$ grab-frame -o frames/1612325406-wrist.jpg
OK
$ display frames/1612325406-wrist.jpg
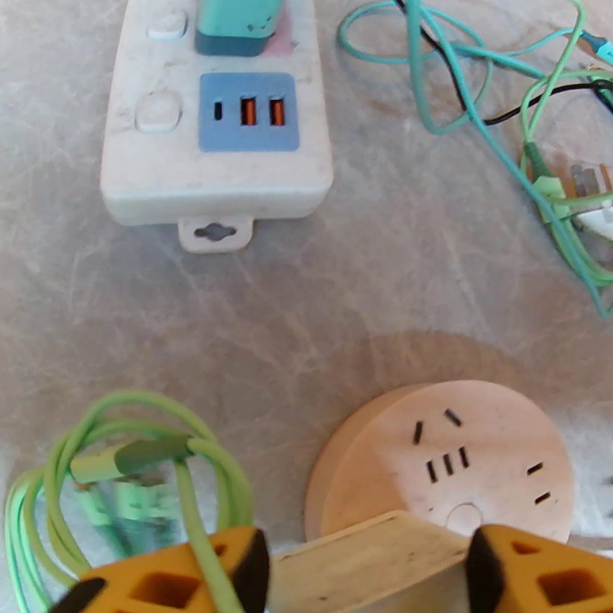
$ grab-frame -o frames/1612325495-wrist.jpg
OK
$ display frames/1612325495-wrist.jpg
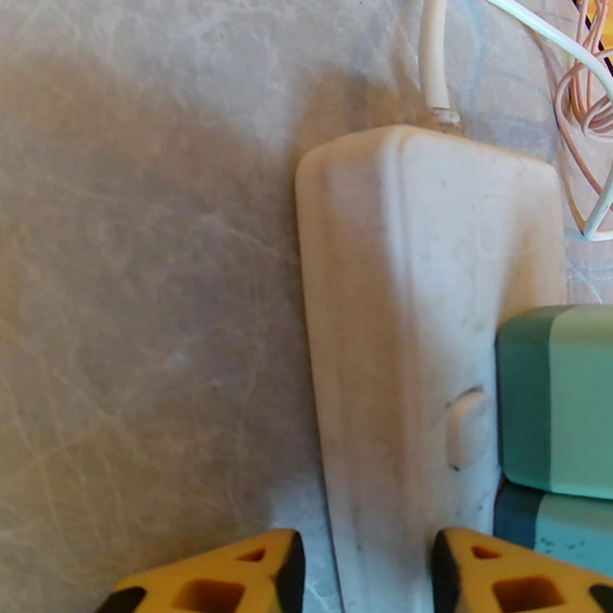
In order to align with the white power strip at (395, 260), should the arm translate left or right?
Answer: With the gripper as reference, the white power strip at (395, 260) sits to the right.
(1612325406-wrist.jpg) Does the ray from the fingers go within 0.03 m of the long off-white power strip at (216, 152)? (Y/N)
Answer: N
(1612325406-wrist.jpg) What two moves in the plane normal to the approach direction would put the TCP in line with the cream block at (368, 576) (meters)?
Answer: The lateral and vertical move bringing the gripper in line with the cream block at (368, 576) is 0.008 m to the right and 0.016 m down.
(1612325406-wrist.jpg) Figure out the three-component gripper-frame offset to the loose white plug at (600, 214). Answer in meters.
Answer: The move that takes the tool tip to the loose white plug at (600, 214), in its own frame, is 0.130 m to the right, 0.025 m up and 0.137 m forward.
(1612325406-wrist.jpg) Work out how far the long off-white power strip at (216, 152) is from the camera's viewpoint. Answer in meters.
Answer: From the look of it, the long off-white power strip at (216, 152) is 0.144 m from the camera.
